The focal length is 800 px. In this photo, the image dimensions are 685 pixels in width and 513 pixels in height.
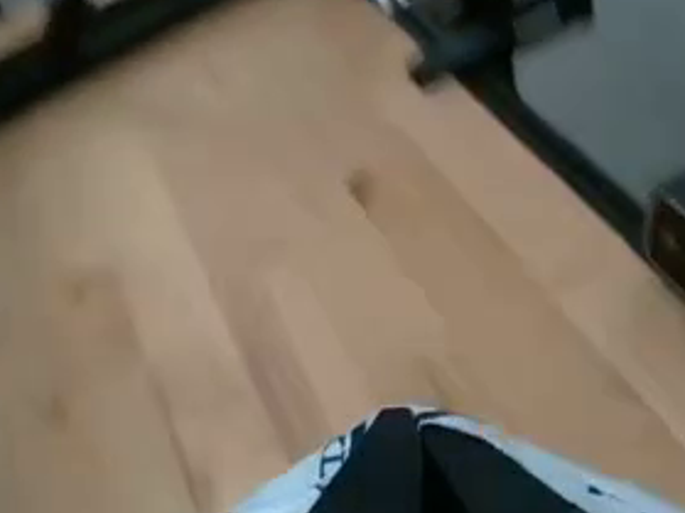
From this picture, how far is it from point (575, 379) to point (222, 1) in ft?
1.40

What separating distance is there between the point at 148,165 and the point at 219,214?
8.4 centimetres

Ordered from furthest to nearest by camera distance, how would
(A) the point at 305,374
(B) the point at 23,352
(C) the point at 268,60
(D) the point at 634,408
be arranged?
(C) the point at 268,60 → (B) the point at 23,352 → (A) the point at 305,374 → (D) the point at 634,408

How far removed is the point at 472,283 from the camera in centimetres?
37.4

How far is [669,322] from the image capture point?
0.33m

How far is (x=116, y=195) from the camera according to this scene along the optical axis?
0.51 meters

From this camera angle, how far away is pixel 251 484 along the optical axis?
13.51 inches

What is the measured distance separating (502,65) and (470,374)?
208 mm

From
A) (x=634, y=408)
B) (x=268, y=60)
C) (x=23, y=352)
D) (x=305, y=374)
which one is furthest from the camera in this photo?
(x=268, y=60)

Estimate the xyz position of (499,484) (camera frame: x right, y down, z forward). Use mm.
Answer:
(16, 23, 79)

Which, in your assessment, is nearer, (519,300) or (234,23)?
(519,300)

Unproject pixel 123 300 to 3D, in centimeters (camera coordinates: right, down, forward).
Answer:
(-12.2, 2.5, 44.3)

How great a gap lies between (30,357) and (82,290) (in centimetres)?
4.7

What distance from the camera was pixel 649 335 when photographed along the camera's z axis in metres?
0.33

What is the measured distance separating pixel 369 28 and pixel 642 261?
264 millimetres

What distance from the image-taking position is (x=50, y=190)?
53.3 cm

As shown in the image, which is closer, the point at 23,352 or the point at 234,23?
the point at 23,352

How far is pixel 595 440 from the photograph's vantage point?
1.006 feet

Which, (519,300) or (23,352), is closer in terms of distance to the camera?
(519,300)

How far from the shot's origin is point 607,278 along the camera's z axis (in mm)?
352

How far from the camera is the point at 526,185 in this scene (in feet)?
1.32

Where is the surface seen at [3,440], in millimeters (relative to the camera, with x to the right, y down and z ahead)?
(-176, 96, 405)

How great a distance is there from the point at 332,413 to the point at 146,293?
0.477 feet
